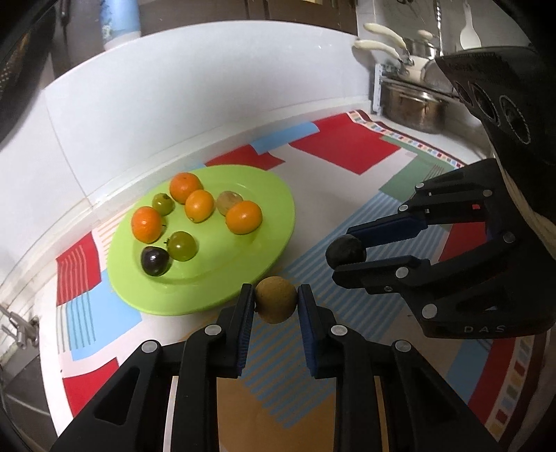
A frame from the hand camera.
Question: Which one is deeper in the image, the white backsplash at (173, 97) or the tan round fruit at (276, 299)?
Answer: white backsplash

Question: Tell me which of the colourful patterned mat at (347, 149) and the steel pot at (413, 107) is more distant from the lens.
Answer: steel pot

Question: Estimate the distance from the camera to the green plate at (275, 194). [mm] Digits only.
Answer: 229

